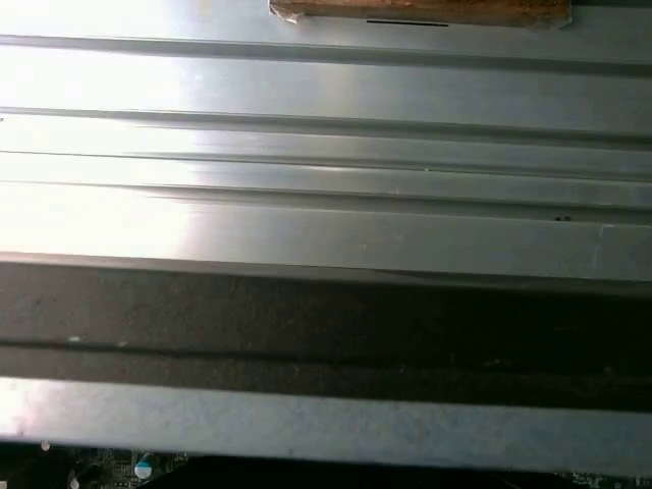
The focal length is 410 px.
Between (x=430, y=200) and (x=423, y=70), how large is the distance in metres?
0.070

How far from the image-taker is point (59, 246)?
221mm

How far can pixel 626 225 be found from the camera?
223 millimetres

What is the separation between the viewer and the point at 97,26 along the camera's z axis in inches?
8.60

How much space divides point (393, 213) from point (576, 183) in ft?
0.332

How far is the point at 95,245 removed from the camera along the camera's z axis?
0.223m

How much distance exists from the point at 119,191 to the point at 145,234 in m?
0.027

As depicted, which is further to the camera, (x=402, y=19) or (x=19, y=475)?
(x=402, y=19)

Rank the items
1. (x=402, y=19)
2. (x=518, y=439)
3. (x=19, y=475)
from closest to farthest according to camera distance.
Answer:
(x=518, y=439) < (x=19, y=475) < (x=402, y=19)

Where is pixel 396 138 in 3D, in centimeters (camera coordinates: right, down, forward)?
(3.9, -6.0, 21.8)

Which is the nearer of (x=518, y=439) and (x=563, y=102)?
(x=518, y=439)

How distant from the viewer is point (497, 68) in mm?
217

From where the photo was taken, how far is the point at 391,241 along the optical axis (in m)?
0.224

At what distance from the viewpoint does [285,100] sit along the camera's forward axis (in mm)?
217

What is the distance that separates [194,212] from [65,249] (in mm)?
74

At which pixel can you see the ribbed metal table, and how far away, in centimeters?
[326,154], 21.9 centimeters

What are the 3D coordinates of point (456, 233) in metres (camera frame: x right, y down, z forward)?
(0.073, -0.008, 0.223)

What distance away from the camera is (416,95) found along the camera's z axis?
217 millimetres
